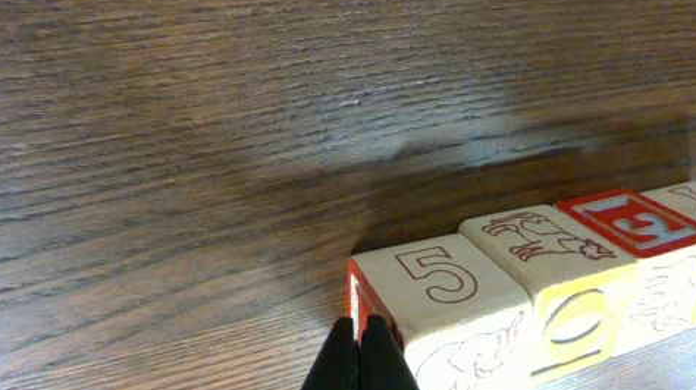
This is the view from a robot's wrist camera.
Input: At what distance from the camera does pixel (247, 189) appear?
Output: approximately 9.9 cm
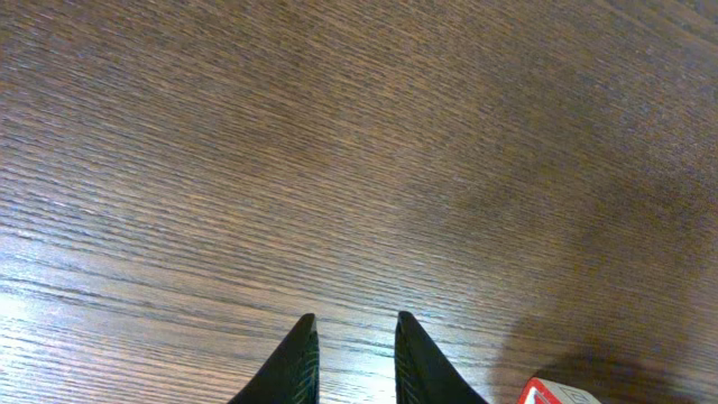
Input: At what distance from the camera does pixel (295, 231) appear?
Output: approximately 13.1 cm
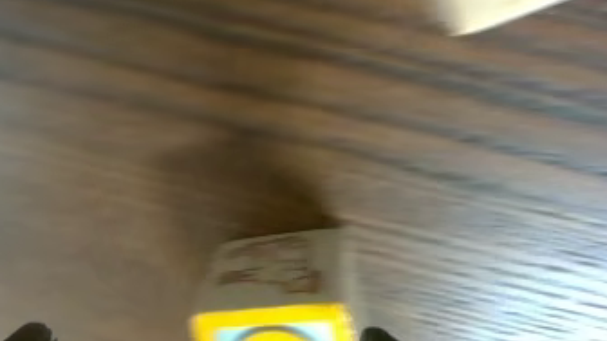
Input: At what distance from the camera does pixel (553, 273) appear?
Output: approximately 13.9 cm
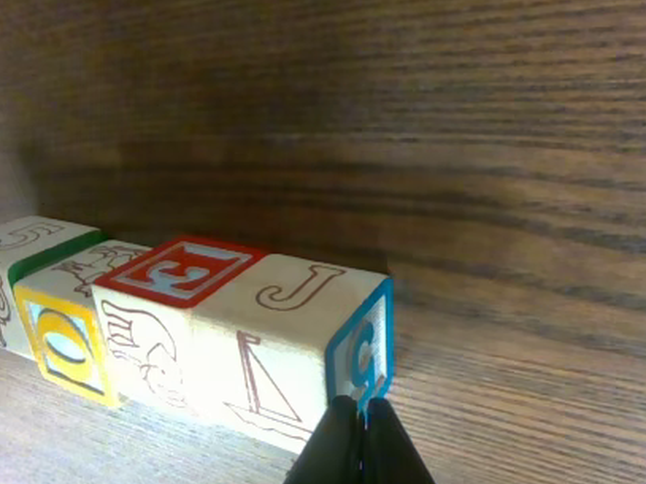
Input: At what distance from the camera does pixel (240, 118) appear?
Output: approximately 11.8 cm
